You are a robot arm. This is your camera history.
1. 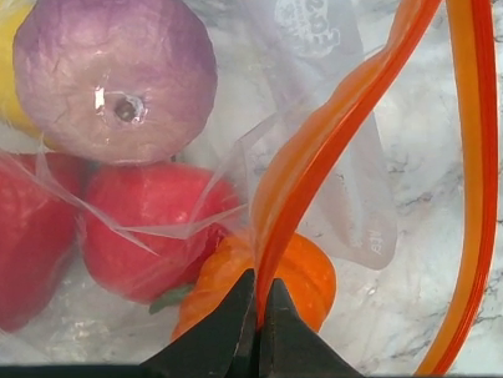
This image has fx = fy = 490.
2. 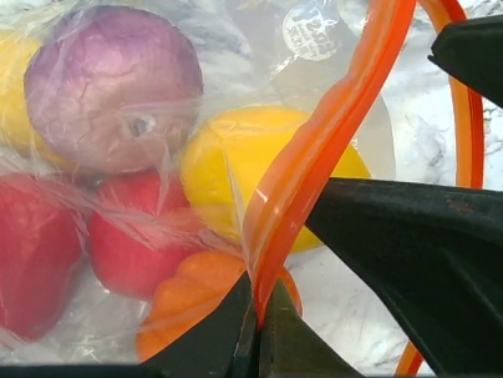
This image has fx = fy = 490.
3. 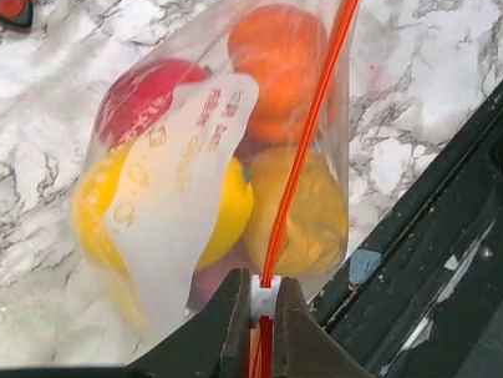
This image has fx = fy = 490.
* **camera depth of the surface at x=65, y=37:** 14.6 inches
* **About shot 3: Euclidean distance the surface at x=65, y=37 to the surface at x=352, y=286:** 11.7 inches
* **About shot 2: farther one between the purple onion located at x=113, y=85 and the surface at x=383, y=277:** The purple onion located at x=113, y=85
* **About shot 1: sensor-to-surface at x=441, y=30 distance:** 12.7 inches
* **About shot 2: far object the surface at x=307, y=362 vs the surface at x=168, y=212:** The surface at x=168, y=212
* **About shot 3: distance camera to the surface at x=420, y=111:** 18.6 inches
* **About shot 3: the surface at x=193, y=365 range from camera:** 3.1 inches
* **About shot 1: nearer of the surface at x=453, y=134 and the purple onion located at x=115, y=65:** The purple onion located at x=115, y=65
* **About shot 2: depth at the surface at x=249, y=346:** 3.5 inches
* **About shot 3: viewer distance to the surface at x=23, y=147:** 13.6 inches
